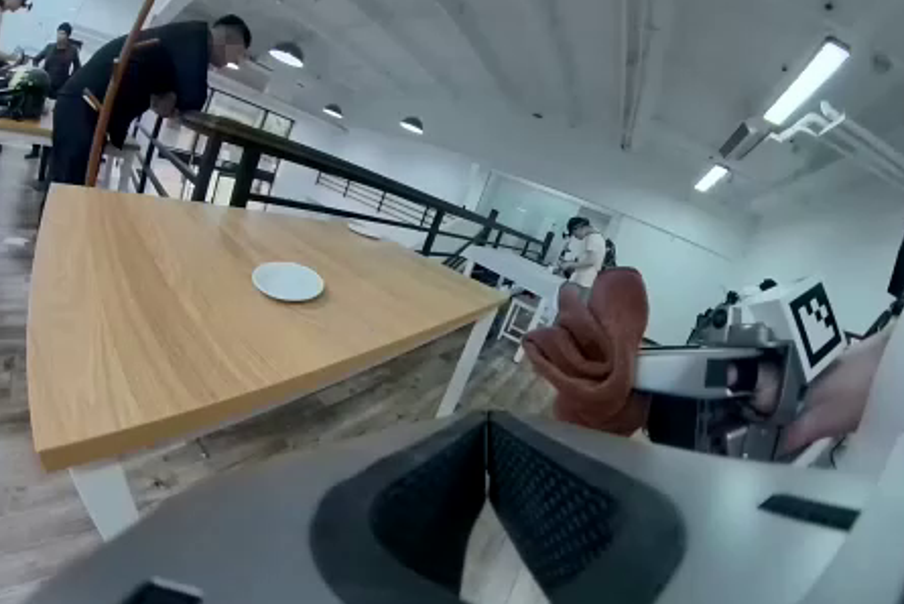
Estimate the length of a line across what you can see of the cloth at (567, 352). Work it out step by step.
Actual size ≈ 7.1 cm
Opposite edges: (525, 352), (638, 352)
Size in pixels = 638 − 525 = 113 px
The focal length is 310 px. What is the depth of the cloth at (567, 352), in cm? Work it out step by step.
Distance = focal length × actual size ÷ size in pixels = 310 × 7.1 ÷ 113 = 19.5 cm
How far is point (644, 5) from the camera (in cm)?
207.1
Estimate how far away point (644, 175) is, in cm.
530.3
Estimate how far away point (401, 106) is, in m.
6.319
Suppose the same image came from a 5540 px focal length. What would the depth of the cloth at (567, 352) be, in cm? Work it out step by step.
Distance = focal length × actual size ÷ size in pixels = 5540 × 7.1 ÷ 113 = 348.1 cm
